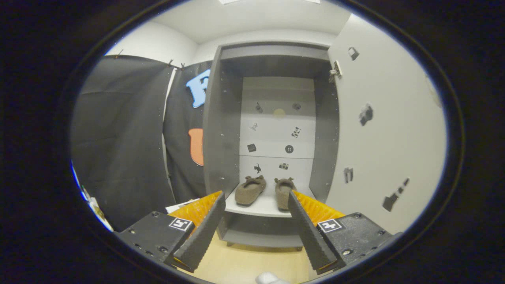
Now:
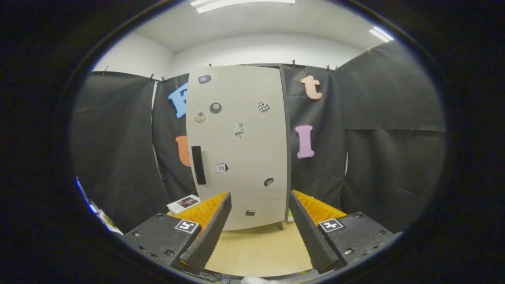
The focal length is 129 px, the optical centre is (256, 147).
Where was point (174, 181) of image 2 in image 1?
[182, 179]
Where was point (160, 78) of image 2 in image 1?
[179, 65]
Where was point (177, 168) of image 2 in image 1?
[187, 164]
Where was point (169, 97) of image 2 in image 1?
[187, 84]
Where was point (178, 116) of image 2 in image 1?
[195, 105]
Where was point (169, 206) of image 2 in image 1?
[169, 209]
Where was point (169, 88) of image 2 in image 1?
[189, 75]
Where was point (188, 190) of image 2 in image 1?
[196, 191]
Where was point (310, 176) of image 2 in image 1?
hidden
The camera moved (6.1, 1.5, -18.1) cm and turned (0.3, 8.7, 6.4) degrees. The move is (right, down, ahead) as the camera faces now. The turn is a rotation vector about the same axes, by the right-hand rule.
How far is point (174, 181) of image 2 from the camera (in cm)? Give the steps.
Match in image 1: (182, 179)
Lens distortion: too large to triangulate
Estimated depth ~ 96.2 cm
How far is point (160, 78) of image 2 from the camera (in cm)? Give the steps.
Match in image 1: (179, 65)
Lens distortion: too large to triangulate
Estimated depth ~ 89.8 cm
